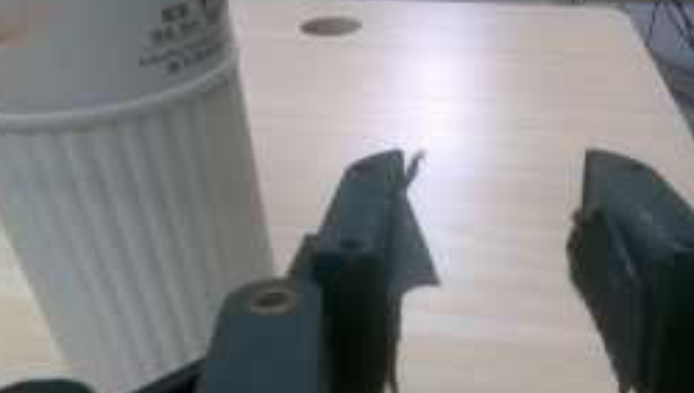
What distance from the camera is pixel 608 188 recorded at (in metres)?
0.088

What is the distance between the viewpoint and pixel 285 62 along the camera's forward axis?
44.2cm

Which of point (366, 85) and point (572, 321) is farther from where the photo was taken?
point (366, 85)

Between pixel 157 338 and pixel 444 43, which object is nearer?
pixel 157 338

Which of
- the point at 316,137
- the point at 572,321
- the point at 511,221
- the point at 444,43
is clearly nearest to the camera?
the point at 572,321

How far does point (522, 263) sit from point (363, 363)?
18.4cm

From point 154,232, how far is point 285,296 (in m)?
0.073

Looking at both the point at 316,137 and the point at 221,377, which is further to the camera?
the point at 316,137

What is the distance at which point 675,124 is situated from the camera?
0.336 metres

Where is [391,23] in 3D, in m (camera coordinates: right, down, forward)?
(0.038, -0.146, 0.504)

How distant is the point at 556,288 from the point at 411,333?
0.062 meters

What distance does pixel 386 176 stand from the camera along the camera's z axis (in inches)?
3.69

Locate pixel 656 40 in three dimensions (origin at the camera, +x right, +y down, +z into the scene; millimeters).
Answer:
(856, -432, 1551)

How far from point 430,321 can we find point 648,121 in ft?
0.685

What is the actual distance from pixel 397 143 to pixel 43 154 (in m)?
0.231

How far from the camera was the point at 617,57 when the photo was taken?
16.60 inches

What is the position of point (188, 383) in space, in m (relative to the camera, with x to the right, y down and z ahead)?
(-0.017, 0.020, 0.071)

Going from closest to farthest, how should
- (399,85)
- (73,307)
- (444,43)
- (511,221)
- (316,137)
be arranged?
(73,307)
(511,221)
(316,137)
(399,85)
(444,43)

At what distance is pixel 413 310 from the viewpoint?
231mm

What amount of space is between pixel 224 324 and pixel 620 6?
1756 mm

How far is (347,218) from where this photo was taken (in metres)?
0.082

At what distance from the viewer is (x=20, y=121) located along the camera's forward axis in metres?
0.117

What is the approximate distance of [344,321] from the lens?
0.076 metres
